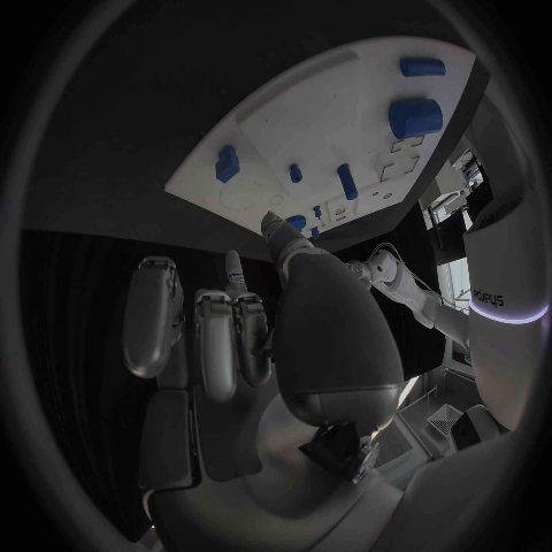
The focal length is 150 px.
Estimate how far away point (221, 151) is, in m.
0.134
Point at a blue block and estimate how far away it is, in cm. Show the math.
Pixel: (227, 166)
Edges: (225, 148), (229, 180)
Span in pixels = sqrt((229 - 225)^2 + (180 - 148)^2) = 32 px
Real span ≈ 2.8 cm
Distance from the camera = focal length * real span / span in pixels = 150 * 2.8 / 32 = 13.1 cm
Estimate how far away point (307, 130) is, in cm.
11.9
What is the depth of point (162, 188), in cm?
15.3
